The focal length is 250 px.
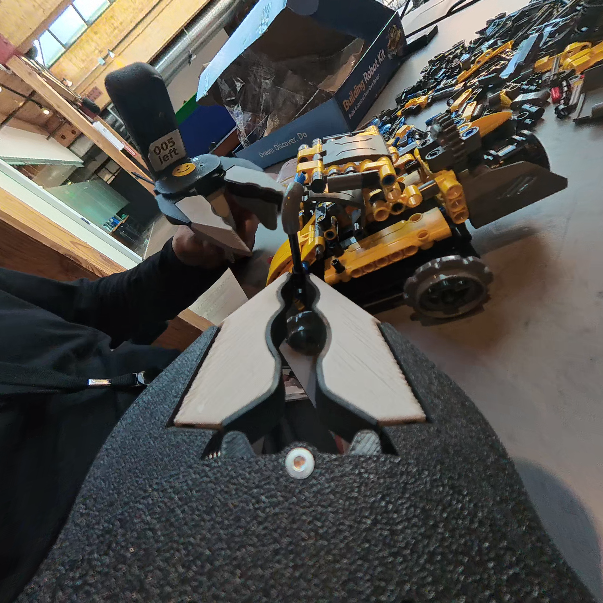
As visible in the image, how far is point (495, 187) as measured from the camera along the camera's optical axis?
0.119 metres

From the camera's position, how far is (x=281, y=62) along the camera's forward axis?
48.1 cm

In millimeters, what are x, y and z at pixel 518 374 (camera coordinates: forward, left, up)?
(109, -93, -31)

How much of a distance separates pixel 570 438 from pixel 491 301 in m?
0.065

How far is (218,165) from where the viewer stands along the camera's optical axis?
0.862 ft

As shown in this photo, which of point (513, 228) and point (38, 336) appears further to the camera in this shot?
point (38, 336)

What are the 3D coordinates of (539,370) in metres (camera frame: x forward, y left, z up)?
(0.105, -0.099, -0.029)

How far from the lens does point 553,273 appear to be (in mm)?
123

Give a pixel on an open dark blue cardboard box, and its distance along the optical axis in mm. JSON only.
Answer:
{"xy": [293, 65], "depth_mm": 479}

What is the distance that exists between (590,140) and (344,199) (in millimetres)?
158

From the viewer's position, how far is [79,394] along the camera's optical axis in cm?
21.7

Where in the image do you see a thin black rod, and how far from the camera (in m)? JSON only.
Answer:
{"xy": [295, 258], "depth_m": 0.127}

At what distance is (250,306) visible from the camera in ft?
0.346

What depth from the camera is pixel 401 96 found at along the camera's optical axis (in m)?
0.346

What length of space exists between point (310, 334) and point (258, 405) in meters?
0.084

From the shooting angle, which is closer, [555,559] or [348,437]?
[555,559]

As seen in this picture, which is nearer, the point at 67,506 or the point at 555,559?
the point at 555,559

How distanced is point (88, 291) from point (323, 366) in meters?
0.439

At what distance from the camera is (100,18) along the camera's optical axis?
4.660 m
